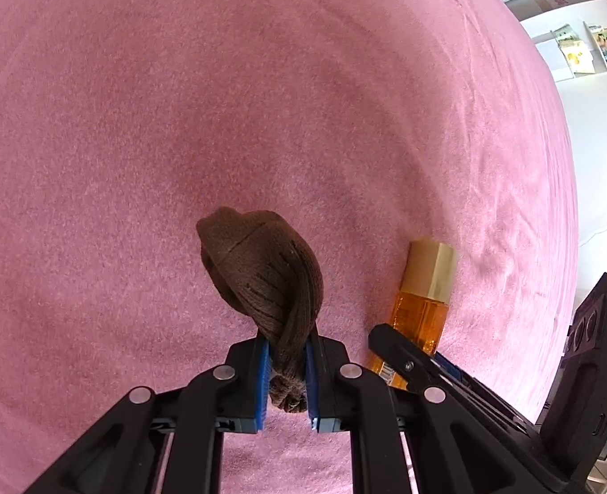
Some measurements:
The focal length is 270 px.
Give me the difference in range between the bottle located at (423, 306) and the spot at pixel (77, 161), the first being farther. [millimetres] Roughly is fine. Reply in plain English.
Just about 66 mm.
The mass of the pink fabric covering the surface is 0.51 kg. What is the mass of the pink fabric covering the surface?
0.51 kg
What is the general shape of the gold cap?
Roughly cylindrical
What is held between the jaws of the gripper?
A brown fabric item
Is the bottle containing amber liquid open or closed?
Closed
